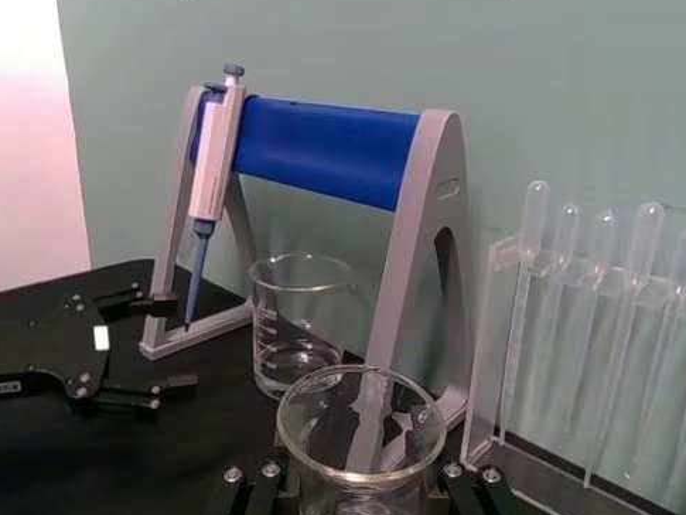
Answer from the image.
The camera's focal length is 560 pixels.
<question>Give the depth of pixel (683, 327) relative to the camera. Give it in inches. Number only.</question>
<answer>14.9</answer>
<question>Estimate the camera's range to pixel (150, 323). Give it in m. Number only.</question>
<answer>0.575</answer>
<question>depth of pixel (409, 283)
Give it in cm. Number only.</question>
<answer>38.1</answer>
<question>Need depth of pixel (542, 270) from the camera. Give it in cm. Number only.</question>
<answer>37.2</answer>
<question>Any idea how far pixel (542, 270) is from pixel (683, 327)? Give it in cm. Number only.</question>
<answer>10.6</answer>
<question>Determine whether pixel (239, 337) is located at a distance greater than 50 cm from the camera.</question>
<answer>Yep</answer>
